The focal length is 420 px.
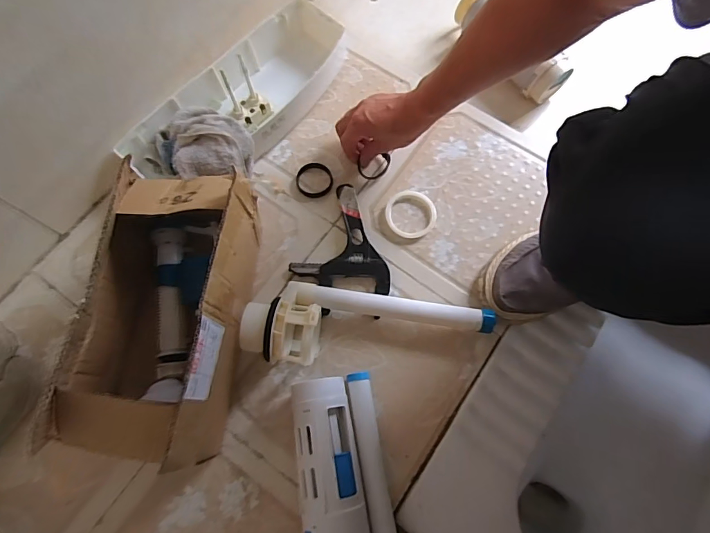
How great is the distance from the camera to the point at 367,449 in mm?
508

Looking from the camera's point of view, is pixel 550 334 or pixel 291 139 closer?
pixel 550 334

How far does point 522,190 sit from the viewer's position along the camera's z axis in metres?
0.64

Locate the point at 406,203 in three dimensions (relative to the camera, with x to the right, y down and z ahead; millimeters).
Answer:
(76, -93, 629)

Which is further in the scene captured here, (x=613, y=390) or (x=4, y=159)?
(x=613, y=390)

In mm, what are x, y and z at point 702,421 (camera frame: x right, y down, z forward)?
(513, 230, 627)

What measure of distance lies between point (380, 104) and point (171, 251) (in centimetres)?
33.8

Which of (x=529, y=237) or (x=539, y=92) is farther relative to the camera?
(x=539, y=92)

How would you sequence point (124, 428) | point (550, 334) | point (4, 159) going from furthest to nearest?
point (550, 334) > point (4, 159) > point (124, 428)

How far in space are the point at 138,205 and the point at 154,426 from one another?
237mm

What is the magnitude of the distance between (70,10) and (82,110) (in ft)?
0.37

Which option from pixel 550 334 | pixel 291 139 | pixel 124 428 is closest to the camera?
pixel 124 428

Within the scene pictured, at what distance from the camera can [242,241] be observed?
0.48m

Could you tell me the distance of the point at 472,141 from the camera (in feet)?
2.19

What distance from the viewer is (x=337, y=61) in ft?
2.30

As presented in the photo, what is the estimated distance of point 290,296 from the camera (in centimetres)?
52.5

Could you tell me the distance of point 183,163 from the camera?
0.54 meters

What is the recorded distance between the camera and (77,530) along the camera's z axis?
1.583ft

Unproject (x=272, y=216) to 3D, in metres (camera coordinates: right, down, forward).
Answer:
(-0.120, -0.073, 0.617)

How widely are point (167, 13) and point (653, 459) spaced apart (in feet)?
3.02

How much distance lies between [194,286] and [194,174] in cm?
14.2

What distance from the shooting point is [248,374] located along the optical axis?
0.55 m

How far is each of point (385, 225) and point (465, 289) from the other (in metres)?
0.15
